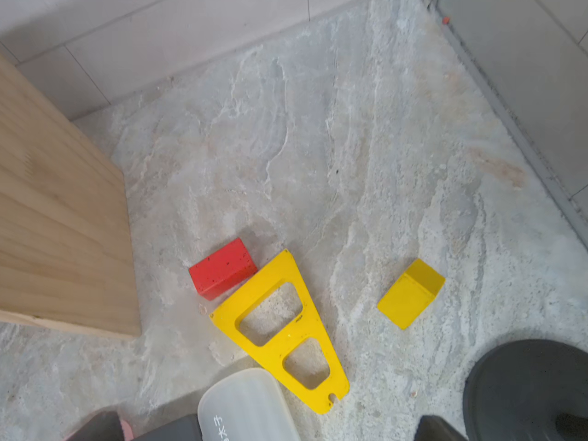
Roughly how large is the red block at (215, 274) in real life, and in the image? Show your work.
Real span ~ 5.8 cm
Opposite edges: (195, 287), (248, 254)
Apparent span = sqrt((248 - 195)**2 + (287 - 254)**2) = 62 px
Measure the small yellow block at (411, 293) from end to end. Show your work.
Real span ~ 5.7 cm
Opposite edges: (389, 319), (433, 269)
Apparent span = sqrt((433 - 389)**2 + (319 - 269)**2) = 67 px
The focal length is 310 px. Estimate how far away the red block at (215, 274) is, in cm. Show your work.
Distance = focal length * real span / apparent span = 310 * 5.8 / 62 = 29.0 cm
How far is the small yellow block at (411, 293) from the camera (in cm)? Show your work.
Distance = focal length * real span / apparent span = 310 * 5.7 / 67 = 26.4 cm
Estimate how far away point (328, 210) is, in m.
0.322
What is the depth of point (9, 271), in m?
0.196
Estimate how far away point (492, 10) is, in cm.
33.8
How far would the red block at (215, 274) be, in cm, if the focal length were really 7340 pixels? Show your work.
Distance = focal length * real span / apparent span = 7340 * 5.8 / 62 = 686.6 cm
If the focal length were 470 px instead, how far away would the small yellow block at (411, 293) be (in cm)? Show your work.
Distance = focal length * real span / apparent span = 470 * 5.7 / 67 = 40.0 cm
